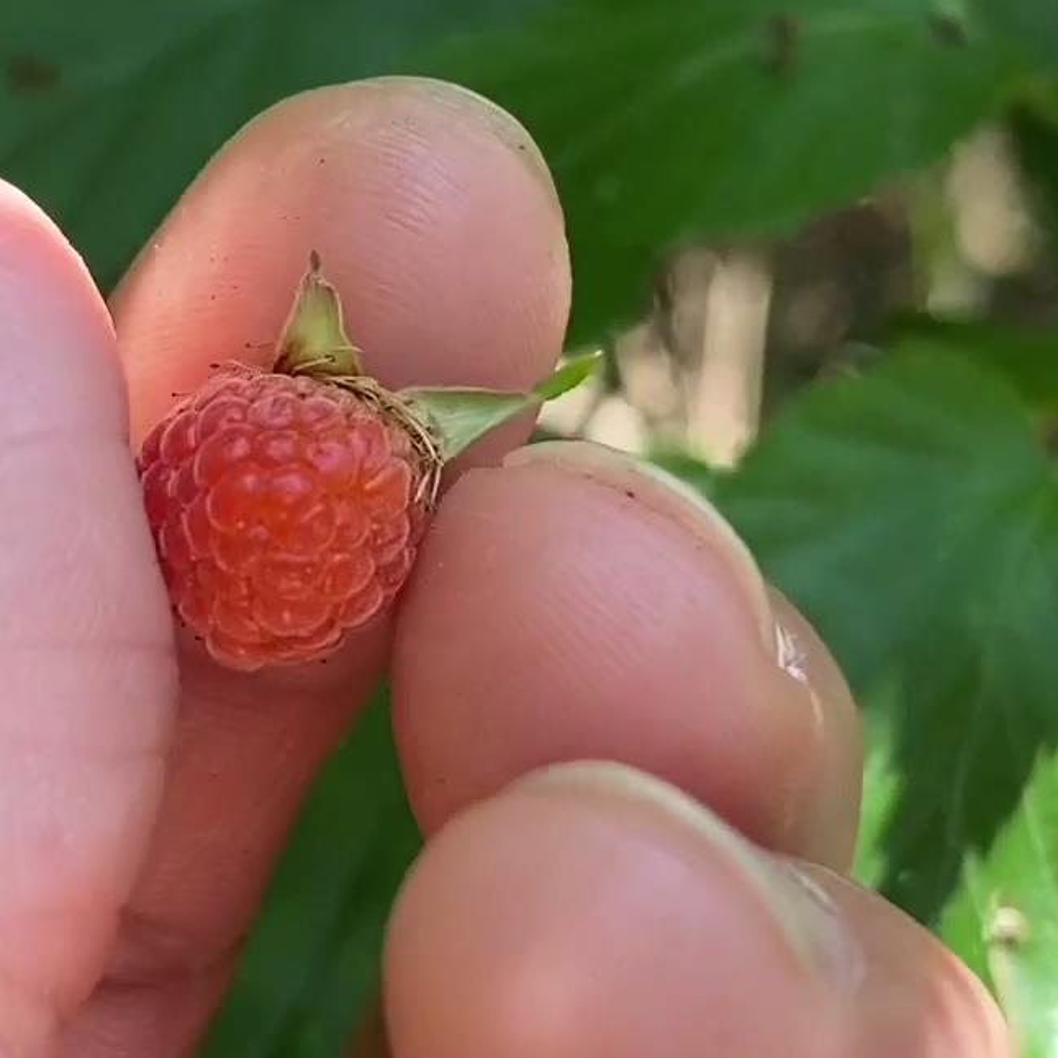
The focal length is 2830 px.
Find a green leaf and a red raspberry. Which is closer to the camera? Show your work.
Green leaf: at (1034, 687), depth: about 14.5 cm
Red raspberry: at (305, 488), depth: about 12.2 cm
Depths: 12.2 < 14.5
Closer: red raspberry
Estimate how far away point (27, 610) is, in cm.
12.0
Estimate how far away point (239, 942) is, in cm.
15.2
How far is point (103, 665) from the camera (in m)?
0.123
